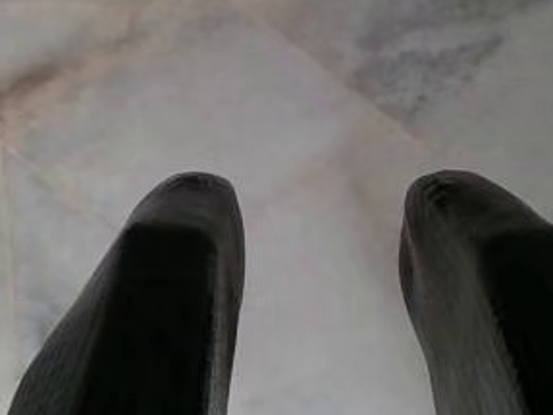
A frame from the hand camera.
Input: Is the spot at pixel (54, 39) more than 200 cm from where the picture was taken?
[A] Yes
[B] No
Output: [B]
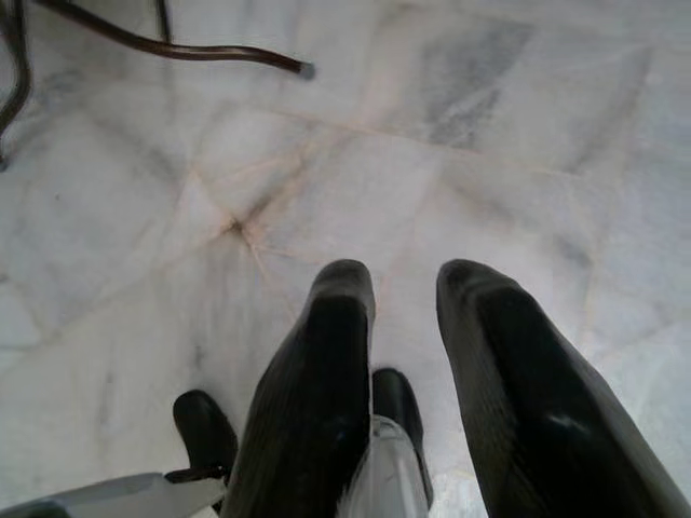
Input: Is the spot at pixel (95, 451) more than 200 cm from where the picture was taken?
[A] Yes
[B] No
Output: [B]
